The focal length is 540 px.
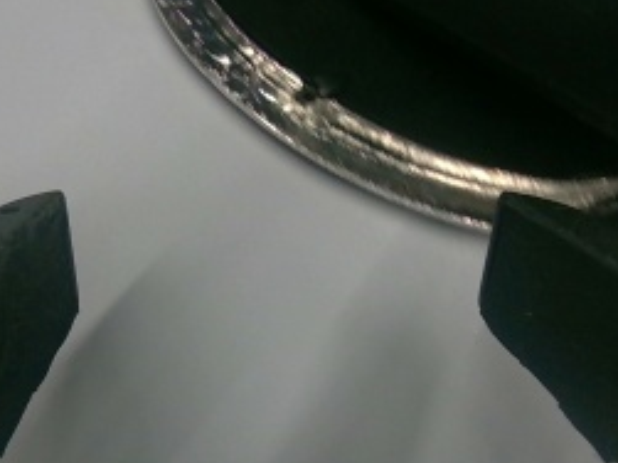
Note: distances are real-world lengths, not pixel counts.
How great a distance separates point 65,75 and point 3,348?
0.09 metres

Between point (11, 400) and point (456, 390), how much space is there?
0.272ft

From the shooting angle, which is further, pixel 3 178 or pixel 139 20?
pixel 139 20

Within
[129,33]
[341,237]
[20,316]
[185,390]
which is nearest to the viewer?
[20,316]

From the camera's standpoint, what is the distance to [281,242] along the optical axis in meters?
0.12

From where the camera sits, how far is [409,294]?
0.395ft

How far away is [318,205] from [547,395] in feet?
0.20

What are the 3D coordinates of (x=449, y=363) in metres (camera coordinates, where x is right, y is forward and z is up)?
(0.029, 0.114, -0.027)

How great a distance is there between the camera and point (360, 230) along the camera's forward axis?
0.13 metres

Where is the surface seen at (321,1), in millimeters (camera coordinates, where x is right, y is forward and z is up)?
(3, 150, 63)

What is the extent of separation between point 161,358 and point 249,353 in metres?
0.02

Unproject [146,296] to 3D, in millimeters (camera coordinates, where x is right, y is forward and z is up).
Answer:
(-34, 108, -14)

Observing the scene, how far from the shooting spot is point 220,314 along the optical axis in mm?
109

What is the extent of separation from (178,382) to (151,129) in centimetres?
6.4

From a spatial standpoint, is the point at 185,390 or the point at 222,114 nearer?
the point at 185,390

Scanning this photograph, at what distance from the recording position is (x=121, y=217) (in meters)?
0.12

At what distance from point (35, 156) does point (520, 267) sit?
0.345 feet

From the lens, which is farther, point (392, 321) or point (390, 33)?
point (390, 33)

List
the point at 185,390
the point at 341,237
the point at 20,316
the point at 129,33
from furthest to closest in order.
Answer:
the point at 129,33, the point at 341,237, the point at 185,390, the point at 20,316

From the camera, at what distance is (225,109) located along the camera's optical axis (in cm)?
13.8

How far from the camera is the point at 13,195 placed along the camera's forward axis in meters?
0.11

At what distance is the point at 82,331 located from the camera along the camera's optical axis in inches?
3.99

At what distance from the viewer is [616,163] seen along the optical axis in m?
0.14
